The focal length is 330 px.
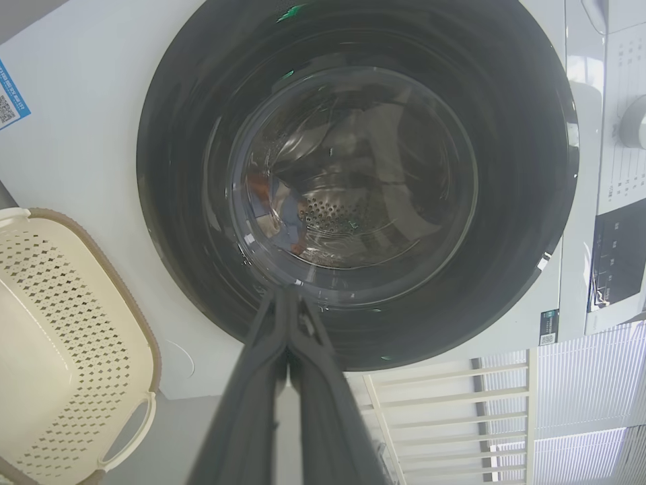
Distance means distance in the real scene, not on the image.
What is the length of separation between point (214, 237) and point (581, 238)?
44.2cm

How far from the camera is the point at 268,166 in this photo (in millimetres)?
420

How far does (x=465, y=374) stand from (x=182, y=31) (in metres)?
1.572

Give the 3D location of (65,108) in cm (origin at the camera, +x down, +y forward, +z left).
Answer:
(-16.1, 35.5, 30.8)

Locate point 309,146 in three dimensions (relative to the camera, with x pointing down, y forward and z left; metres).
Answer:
(-0.121, 0.410, 0.017)

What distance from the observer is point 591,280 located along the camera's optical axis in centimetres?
43.4

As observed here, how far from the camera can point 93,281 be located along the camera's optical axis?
0.419 metres

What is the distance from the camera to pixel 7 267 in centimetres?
39.2

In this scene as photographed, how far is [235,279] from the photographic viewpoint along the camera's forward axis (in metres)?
0.420

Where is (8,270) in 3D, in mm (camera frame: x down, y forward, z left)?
(39, 395, 423)

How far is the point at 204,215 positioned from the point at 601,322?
1.820 ft

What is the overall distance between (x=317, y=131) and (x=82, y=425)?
48.0cm

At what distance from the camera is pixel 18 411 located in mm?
373

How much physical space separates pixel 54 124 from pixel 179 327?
0.335m

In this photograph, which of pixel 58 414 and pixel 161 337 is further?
pixel 161 337

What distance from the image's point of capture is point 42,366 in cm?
42.0

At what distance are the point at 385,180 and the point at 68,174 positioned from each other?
0.417m

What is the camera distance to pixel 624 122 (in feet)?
1.104

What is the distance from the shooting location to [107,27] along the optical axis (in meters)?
0.312

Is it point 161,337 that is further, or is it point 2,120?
point 161,337
